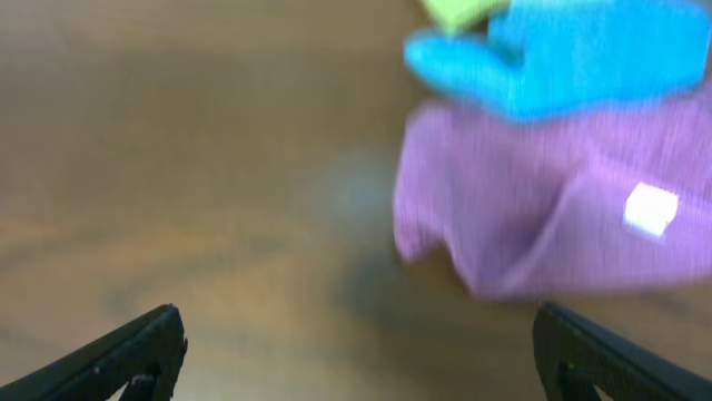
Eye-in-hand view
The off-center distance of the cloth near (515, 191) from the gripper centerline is 0.11 m to the right.
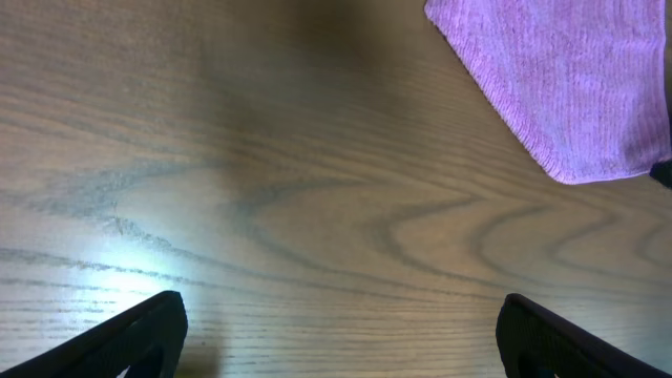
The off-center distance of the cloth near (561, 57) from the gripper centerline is 0.21 m to the right.
